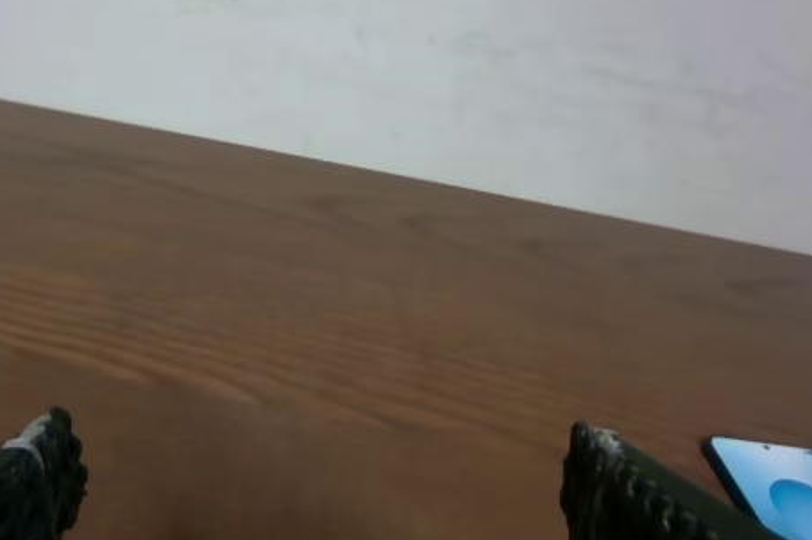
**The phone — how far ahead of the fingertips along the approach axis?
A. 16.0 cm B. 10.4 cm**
A

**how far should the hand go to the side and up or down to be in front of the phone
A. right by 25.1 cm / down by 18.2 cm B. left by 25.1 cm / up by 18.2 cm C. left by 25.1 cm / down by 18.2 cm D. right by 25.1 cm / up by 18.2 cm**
A

